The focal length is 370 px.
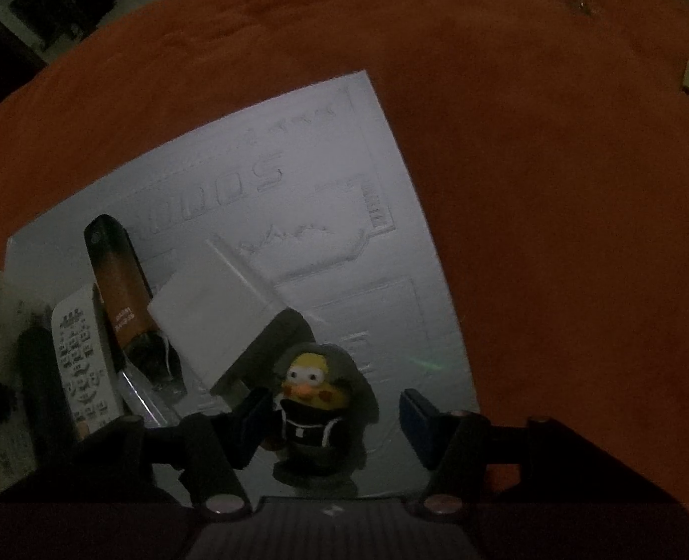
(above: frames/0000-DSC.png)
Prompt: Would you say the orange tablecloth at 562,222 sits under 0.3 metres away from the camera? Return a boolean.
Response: true

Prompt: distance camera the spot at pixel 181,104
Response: Estimated at 0.222 metres.

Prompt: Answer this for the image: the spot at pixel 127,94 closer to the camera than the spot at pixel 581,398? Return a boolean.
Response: false

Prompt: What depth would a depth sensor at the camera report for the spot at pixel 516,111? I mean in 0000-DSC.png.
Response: It's about 0.172 metres away.

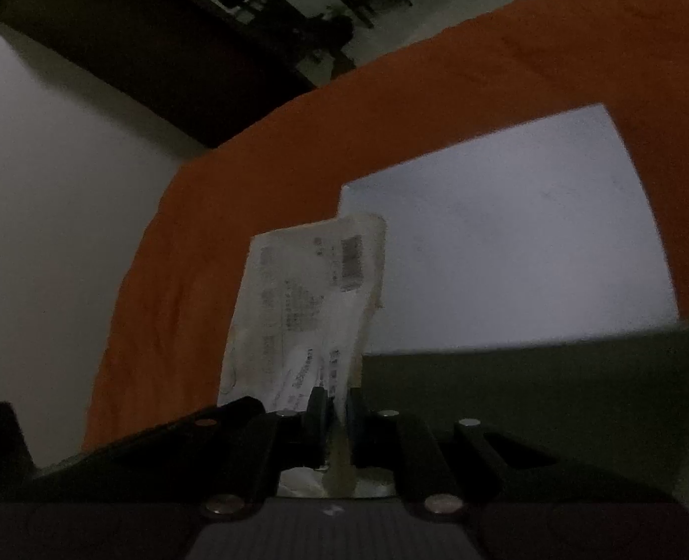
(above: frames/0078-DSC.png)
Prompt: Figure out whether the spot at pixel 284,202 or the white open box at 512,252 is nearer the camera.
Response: It looks like the white open box at 512,252 is nearer.

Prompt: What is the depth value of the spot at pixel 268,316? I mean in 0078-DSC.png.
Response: 0.158 metres or so.

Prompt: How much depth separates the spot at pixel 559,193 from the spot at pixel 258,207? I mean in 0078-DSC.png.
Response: 0.386 metres farther.

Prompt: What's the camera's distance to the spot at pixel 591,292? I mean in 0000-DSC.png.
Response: That's 0.141 metres.

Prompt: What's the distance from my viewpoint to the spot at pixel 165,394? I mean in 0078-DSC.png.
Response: The camera is 0.611 metres from the spot at pixel 165,394.

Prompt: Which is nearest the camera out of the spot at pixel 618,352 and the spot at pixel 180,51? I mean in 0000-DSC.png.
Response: Should be the spot at pixel 618,352.

